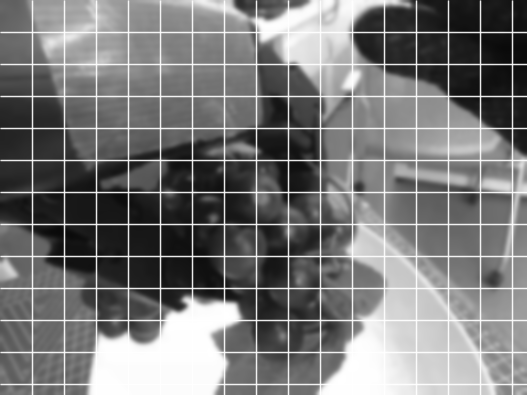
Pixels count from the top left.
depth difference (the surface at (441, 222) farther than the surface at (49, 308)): 1.18 metres.
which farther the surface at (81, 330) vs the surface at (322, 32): The surface at (322, 32).
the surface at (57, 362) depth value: 0.28 metres.
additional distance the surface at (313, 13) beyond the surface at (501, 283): 0.50 metres.
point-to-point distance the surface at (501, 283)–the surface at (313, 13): 1.54 metres.
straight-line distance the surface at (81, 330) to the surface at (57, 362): 0.03 metres.
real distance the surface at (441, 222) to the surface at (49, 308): 1.59 metres.
